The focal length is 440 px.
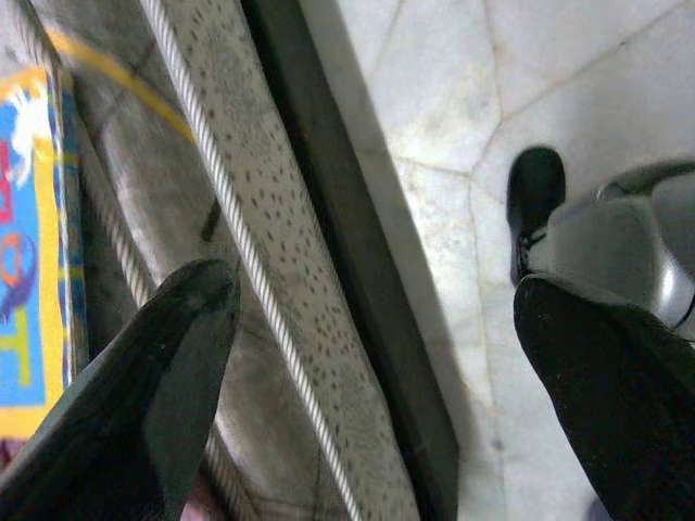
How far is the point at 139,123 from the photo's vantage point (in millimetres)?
238

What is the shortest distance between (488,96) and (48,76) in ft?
1.585

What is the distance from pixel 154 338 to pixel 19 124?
0.652 feet

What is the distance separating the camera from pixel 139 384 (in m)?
0.061

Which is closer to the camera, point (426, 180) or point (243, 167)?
point (243, 167)

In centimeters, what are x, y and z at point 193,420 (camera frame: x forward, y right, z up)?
(7.6, -2.7, -2.7)

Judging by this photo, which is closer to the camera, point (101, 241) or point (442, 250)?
point (101, 241)

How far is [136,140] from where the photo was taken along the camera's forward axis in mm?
236

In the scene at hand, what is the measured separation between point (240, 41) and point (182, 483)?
1.087 ft

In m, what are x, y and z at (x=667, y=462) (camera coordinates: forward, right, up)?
(0.061, 0.044, -0.028)

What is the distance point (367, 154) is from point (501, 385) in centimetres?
37.7

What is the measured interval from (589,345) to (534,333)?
0.78 inches

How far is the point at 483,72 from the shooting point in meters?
0.549

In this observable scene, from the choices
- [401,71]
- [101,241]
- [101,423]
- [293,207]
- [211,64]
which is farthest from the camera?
[401,71]

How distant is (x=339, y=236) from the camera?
16.33 inches

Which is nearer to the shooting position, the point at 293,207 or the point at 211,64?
the point at 211,64

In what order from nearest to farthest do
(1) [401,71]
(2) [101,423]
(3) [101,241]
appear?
(2) [101,423]
(3) [101,241]
(1) [401,71]

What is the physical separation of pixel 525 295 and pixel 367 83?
0.554 m

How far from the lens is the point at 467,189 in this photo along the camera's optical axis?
59.4 cm

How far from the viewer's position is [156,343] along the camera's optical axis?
66 mm

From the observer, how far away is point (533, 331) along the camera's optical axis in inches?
3.80

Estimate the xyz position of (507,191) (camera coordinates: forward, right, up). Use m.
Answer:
(0.578, 0.205, 0.092)

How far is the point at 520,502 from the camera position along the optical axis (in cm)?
66.1
